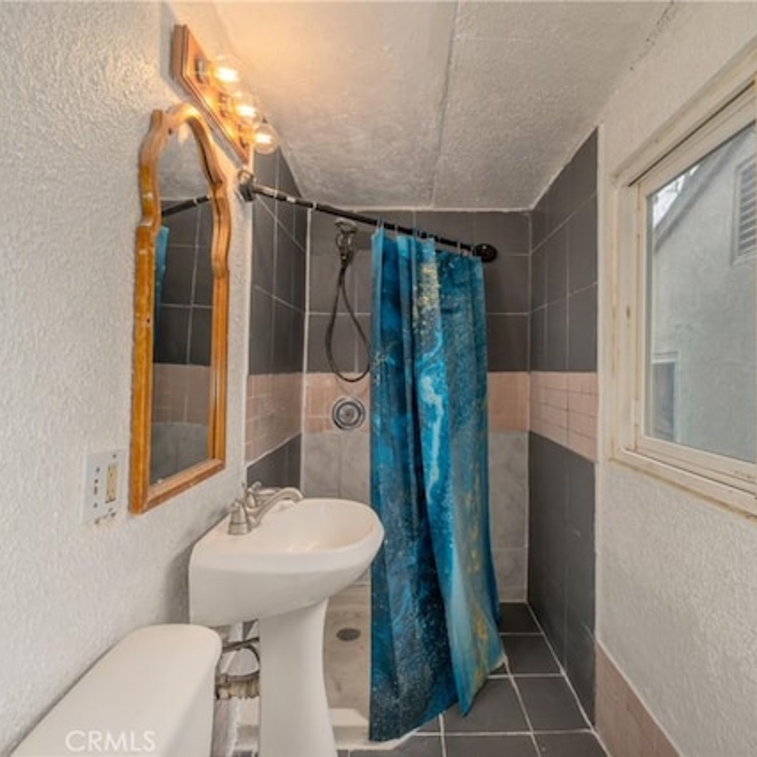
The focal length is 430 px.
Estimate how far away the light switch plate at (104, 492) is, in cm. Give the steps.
Edge pixels: (106, 450), (100, 524)
True size ≈ 12.6 cm
Size in pixels = sqrt((106 - 100)^2 + (524 - 450)^2) = 74 px
Distance = focal length * true size / size in pixels = 430 * 12.6 / 74 = 73.2 cm
